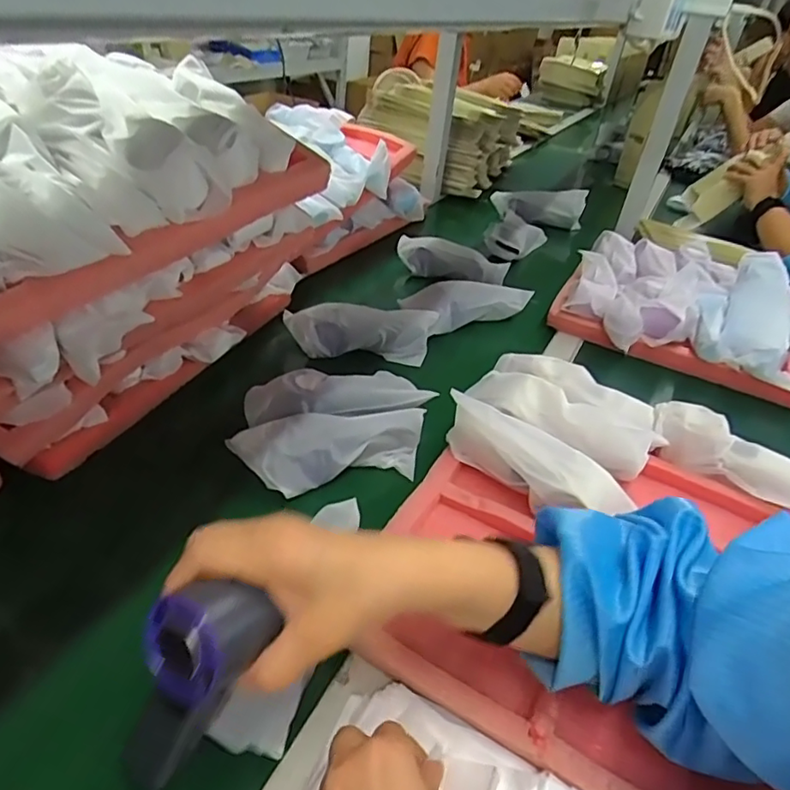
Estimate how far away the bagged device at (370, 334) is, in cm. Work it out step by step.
Edges: (283, 321), (431, 334)
Actual size ≈ 19.6 cm
Apparent size = sqrt((431 - 283)^2 + (334 - 321)^2) = 149 px
Focal length ≈ 560 px
Depth = focal length * actual size / apparent size = 560 * 19.6 / 149 = 73.7 cm
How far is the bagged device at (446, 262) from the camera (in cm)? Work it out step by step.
Edges: (397, 253), (509, 264)
Actual size ≈ 19.0 cm
Apparent size = sqrt((509 - 397)^2 + (264 - 253)^2) = 113 px
Depth = focal length * actual size / apparent size = 560 * 19.0 / 113 = 94.2 cm
